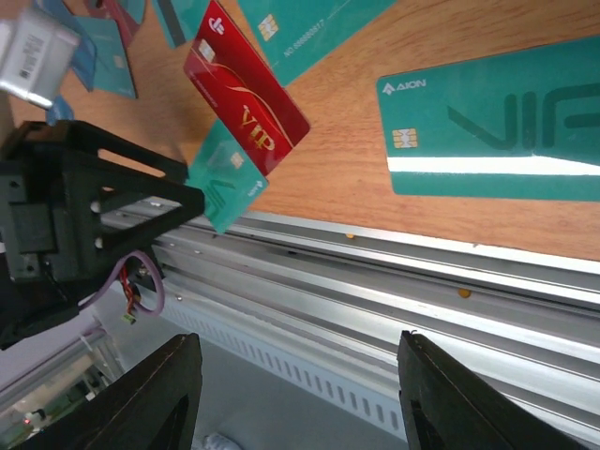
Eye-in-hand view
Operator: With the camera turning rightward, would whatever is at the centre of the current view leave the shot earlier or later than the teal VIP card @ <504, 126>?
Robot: earlier
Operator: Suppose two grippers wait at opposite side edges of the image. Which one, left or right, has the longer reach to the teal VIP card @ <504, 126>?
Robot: left
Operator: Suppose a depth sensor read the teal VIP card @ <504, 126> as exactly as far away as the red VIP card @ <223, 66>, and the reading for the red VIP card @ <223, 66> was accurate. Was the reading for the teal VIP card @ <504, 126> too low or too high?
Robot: too high
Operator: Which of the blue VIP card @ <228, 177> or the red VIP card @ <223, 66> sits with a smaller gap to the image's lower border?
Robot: the blue VIP card
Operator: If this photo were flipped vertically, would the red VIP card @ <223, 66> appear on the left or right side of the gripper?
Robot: left
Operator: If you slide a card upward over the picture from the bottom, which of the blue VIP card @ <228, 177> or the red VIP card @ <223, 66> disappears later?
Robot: the red VIP card
